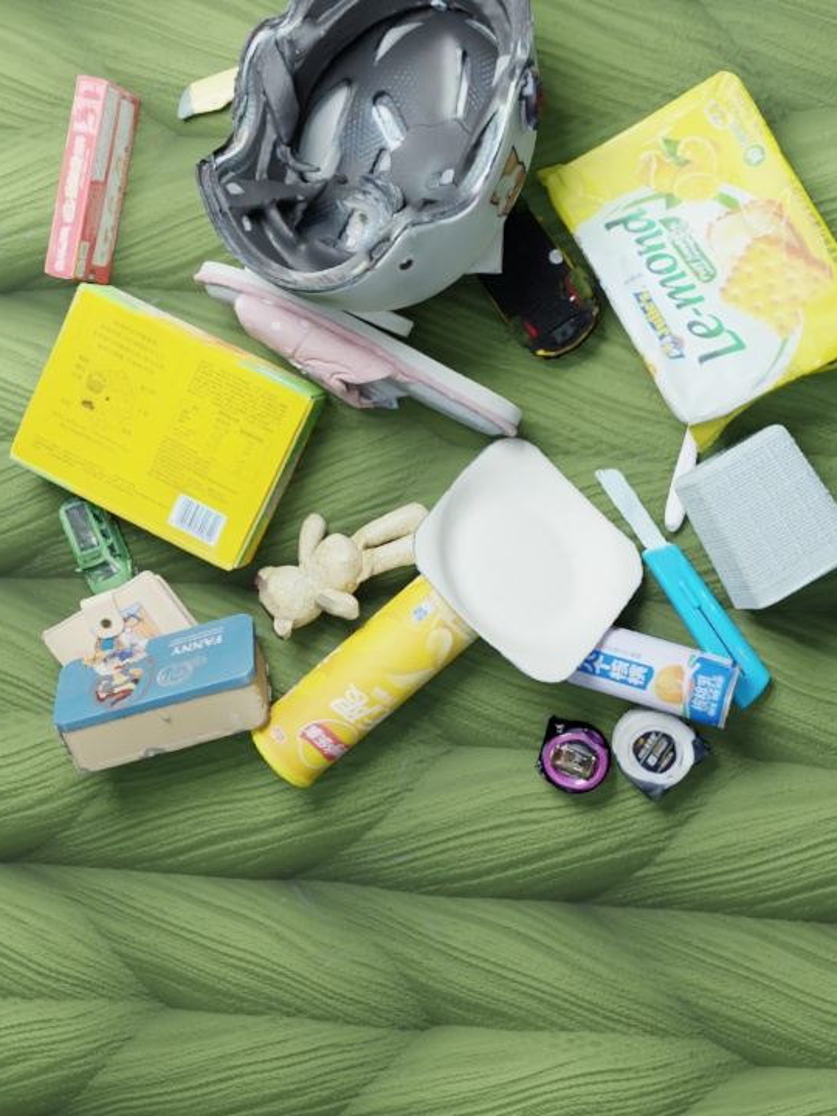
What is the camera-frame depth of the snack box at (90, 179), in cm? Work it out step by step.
Edge pixels: (110, 81), (76, 280)
True size parallel to the image plane ≈ 15.9 cm
Size in the image = √((110 - 76)² + (280 - 81)²) = 202 px
Focal length ≈ 1420 px
Distance from the camera = focal length × true size / size in the image = 1420 × 15.9 / 202 = 111.8 cm
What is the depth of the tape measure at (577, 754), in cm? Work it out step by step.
Edge pixels: (573, 720), (573, 793)
True size parallel to the image plane ≈ 5.8 cm
Size in the image = 793 - 720 = 73 px
Distance from the camera = focal length × true size / size in the image = 1420 × 5.8 / 73 = 112.8 cm
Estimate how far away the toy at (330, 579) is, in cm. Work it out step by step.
Edge pixels: (279, 637), (421, 504)
True size parallel to the image plane ≈ 15.6 cm
Size in the image = √((421 - 279)² + (637 - 504)²) = 195 px
Distance from the camera = focal length × true size / size in the image = 1420 × 15.6 / 195 = 113.6 cm
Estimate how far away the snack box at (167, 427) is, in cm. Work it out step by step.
Edge pixels: (43, 367), (287, 485)
True size parallel to the image plane ≈ 21.8 cm
Size in the image = √((287 - 43)² + (485 - 367)²) = 271 px
Distance from the camera = focal length × true size / size in the image = 1420 × 21.8 / 271 = 114.2 cm
